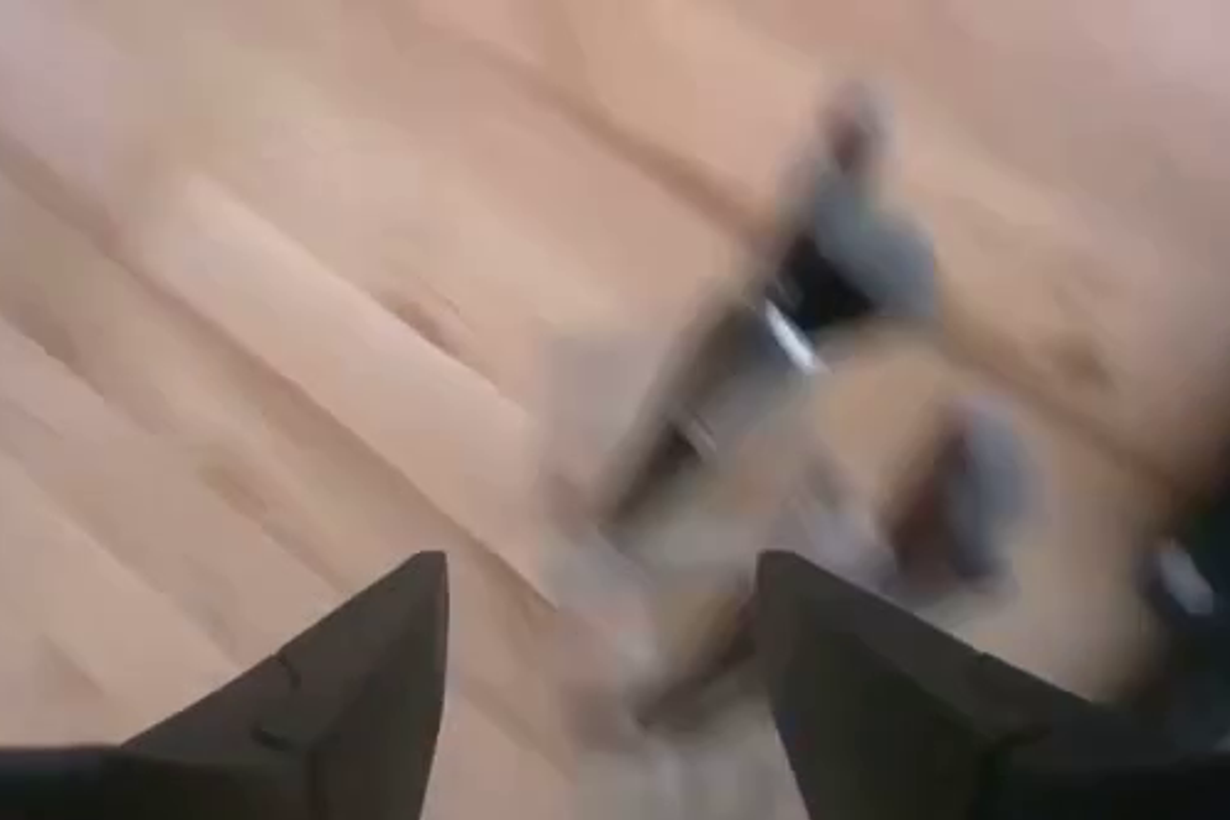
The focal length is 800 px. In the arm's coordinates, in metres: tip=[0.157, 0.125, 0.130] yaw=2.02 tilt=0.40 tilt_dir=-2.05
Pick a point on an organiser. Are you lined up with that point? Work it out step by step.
Organiser: pixel (761, 470)
Going straight down, the gripper lands at: (680, 485)
Gap right in the image: about 0.025 m
Gap up in the image: about 0.006 m
Image right, in the arm's axes = (cos(yaw), sin(yaw)) = (cos(2.02), sin(2.02)) = (-0.434, 0.901)
Image up, in the arm's axes = (-sin(yaw), cos(yaw)) = (-0.901, -0.434)
Move = gap right * image right + gap up * image up = 0.025 * (-0.434, 0.901) + 0.006 * (-0.901, -0.434) = (-0.016, 0.020) m
New position = tip + move = (0.157, 0.125) + (-0.016, 0.020) = (0.141, 0.145) m
Length of the move = sqrt((-0.016)^2 + 0.020^2) = 0.026 m
Lined up (within 0.02 m)? 0.026 >= 0.02, so no
